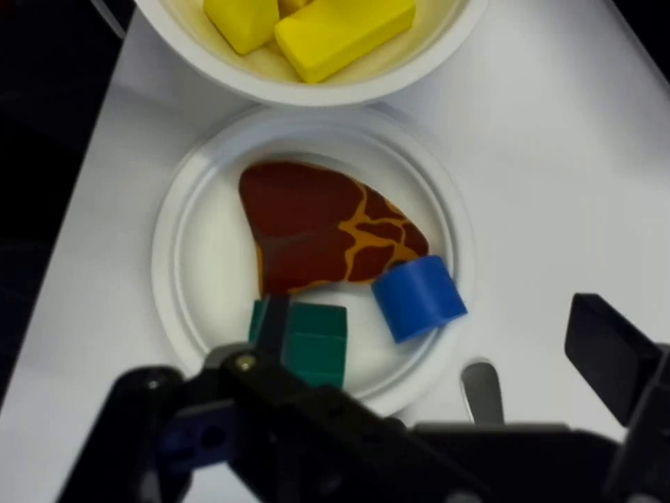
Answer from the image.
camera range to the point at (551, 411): 0.250 metres
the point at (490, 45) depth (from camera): 0.261 metres
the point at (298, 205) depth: 0.237 metres
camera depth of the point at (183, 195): 0.236 metres
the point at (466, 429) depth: 0.097 metres
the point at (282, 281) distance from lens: 0.234 metres
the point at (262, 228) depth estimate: 0.238 metres
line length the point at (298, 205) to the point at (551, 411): 0.158 metres
